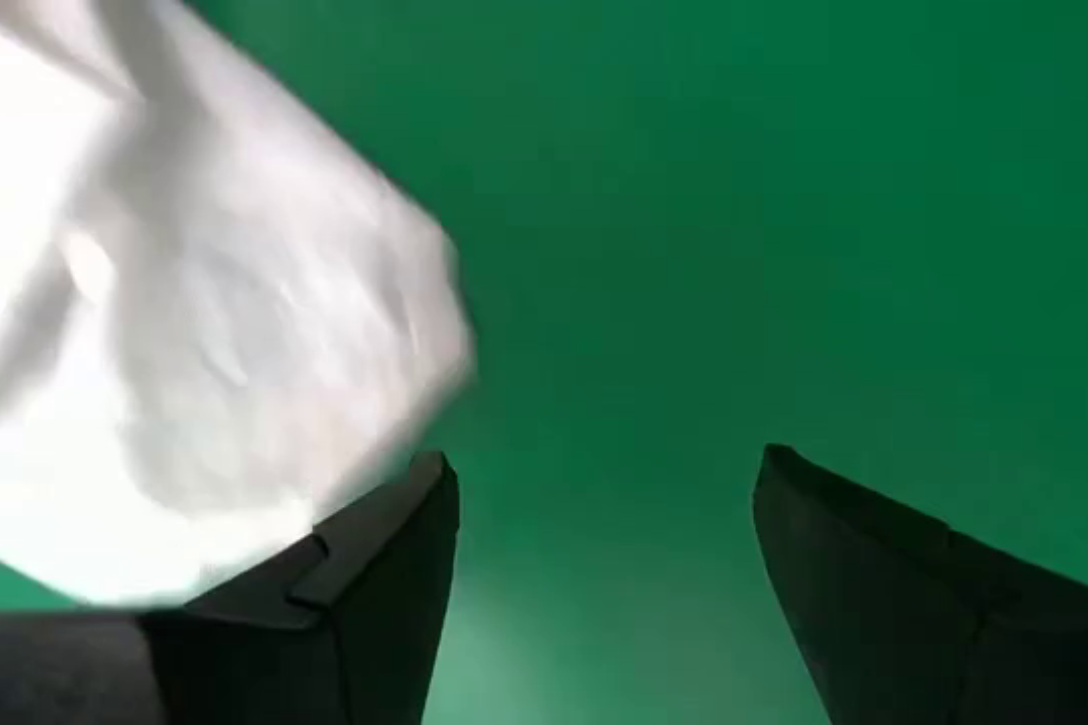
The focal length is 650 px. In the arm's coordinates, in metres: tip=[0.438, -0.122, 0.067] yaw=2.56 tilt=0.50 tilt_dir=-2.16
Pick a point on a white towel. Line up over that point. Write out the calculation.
White towel: pixel (156, 345)
Going straight down, the gripper lands at: (582, 478)
Offset right in the image ~ -0.111 m
Offset up in the image ~ 0.034 m
Image right, in the arm's axes = (cos(yaw), sin(yaw)) = (cos(2.56), sin(2.56)) = (-0.836, 0.549)
Image up, in the arm's axes = (-sin(yaw), cos(yaw)) = (-0.549, -0.836)
Move = offset right * image right + offset up * image up = -0.111 * (-0.836, 0.549) + 0.034 * (-0.549, -0.836) = (0.074, -0.089) m
Goal = tip + move = (0.438, -0.122) + (0.074, -0.089) = (0.512, -0.211) m
Length of the move = sqrt(0.074**2 + (-0.089)**2) = 0.116 m
Lined up to begin with (within 0.02 m)? 0.116 >= 0.02, so no
